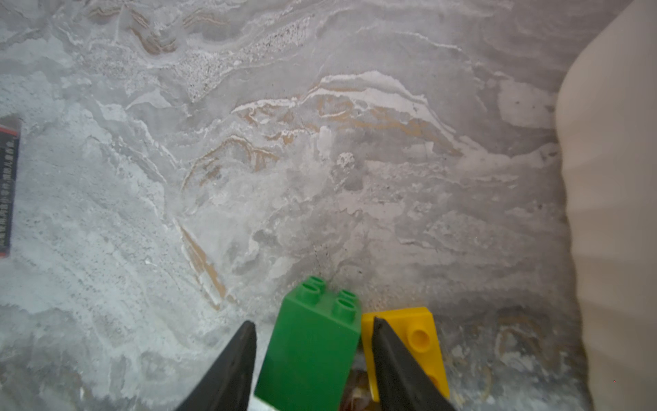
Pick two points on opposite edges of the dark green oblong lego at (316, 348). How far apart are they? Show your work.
Actual size ≈ 3.2 cm
Endpoints: (272, 335), (352, 360)
Size in the image = √((352 − 272)² + (360 − 335)²) = 84 px
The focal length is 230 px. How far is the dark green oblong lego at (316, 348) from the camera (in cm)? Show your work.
Depth = focal length × actual size ÷ size in the image = 230 × 3.2 ÷ 84 = 8.8 cm
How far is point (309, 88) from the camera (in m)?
0.13
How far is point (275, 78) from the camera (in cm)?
13.9
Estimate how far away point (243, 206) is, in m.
0.13
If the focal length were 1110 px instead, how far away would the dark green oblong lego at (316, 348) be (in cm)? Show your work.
Depth = focal length × actual size ÷ size in the image = 1110 × 3.2 ÷ 84 = 42.3 cm
